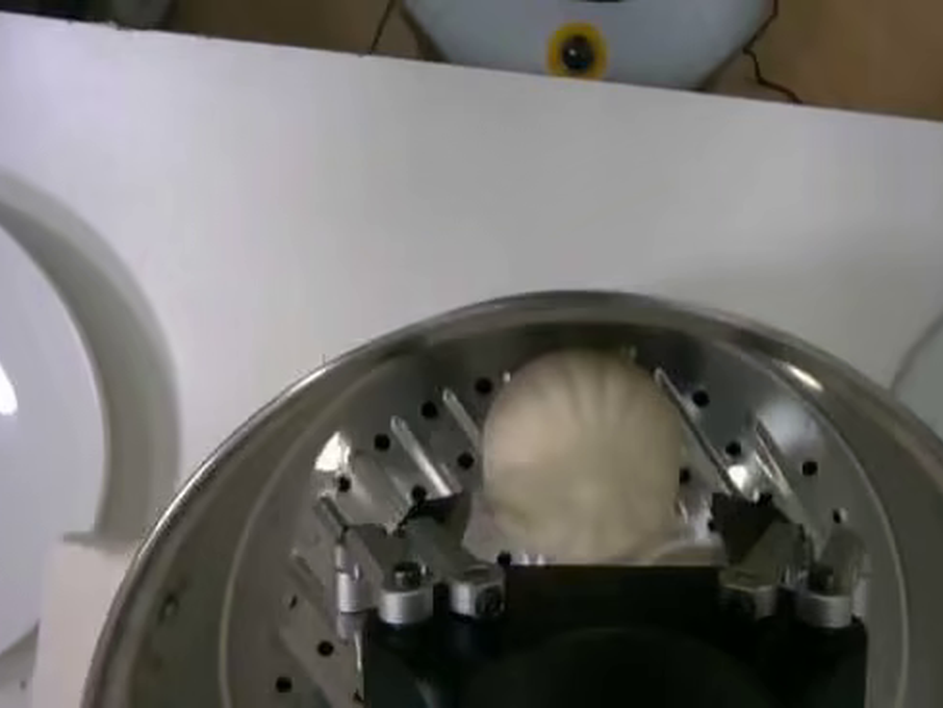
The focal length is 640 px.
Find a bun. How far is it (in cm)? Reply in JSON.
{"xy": [582, 453], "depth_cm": 23.0}
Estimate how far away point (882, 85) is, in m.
1.090
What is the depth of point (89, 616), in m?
0.204
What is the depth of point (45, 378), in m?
0.369
